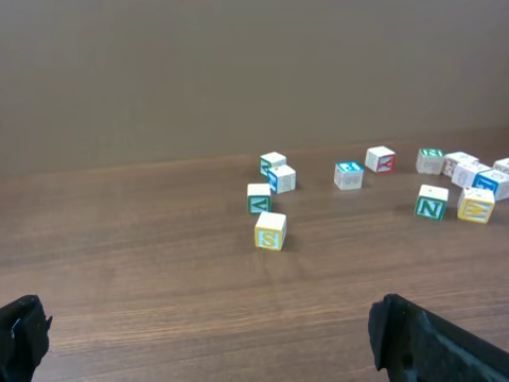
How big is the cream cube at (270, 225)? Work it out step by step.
True size ≈ 4.1 cm
Edges: (269, 248), (271, 212)
Size in pixels = sqrt((271 - 269)^2 + (248 - 212)^2) = 36 px
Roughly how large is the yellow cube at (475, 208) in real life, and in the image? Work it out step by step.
True size ≈ 3.8 cm
Edges: (473, 220), (479, 189)
Size in pixels = sqrt((479 - 473)^2 + (220 - 189)^2) = 32 px
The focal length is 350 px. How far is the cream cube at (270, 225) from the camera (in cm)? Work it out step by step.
Distance = focal length * true size / size in pixels = 350 * 4.1 / 36 = 39.9 cm
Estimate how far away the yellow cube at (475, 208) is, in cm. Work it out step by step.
Distance = focal length * true size / size in pixels = 350 * 3.8 / 32 = 41.6 cm
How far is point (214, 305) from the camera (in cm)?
32.2
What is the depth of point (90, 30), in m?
0.507
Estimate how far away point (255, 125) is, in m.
0.610
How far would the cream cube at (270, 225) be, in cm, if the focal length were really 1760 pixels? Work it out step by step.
Distance = focal length * true size / size in pixels = 1760 * 4.1 / 36 = 200.4 cm
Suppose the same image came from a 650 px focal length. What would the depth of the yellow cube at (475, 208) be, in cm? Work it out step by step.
Distance = focal length * true size / size in pixels = 650 * 3.8 / 32 = 77.2 cm
